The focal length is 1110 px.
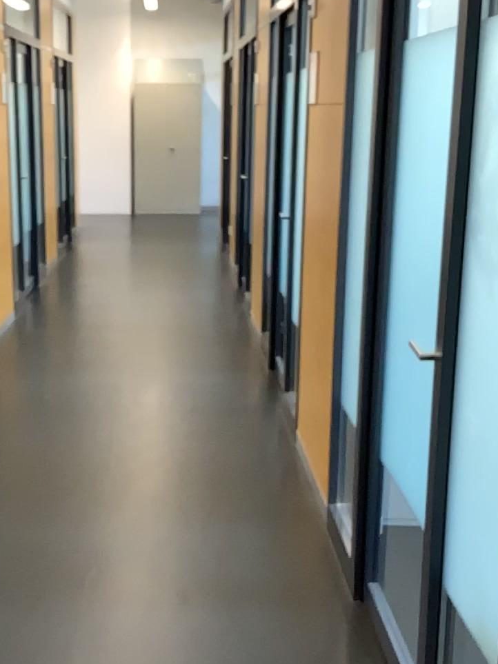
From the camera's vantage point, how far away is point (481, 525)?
214cm

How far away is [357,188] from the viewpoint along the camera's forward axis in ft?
12.8

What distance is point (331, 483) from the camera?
13.8 feet

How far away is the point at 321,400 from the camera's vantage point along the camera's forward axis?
4.32 m

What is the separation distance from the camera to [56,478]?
184 inches

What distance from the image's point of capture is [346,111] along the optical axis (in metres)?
3.94

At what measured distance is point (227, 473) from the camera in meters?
4.80

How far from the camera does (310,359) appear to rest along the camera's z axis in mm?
4488
